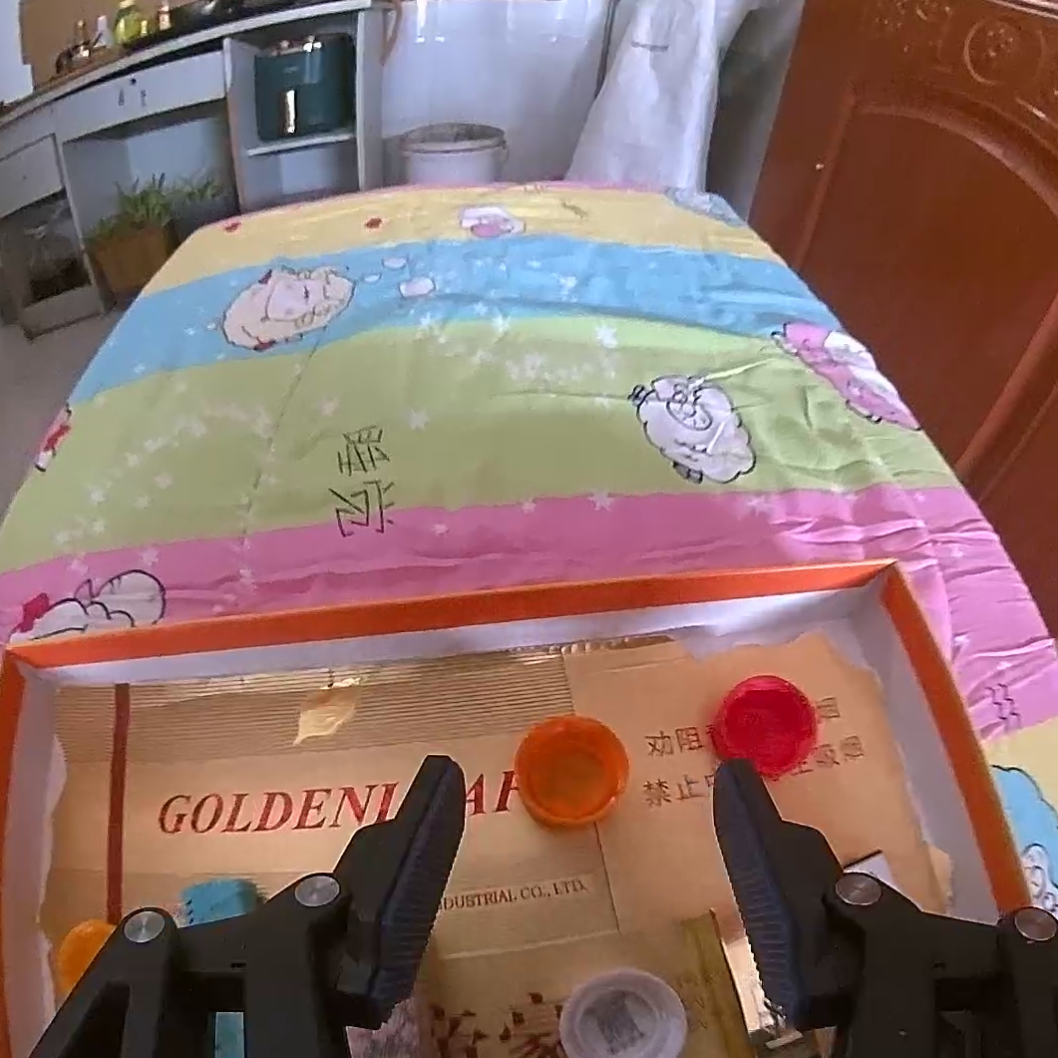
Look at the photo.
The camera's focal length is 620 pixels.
[request] Give your best guess for how wide the orange plastic cap is. [cm] Use a full sentence.
[reply] In reality, the orange plastic cap is 3.1 cm wide.
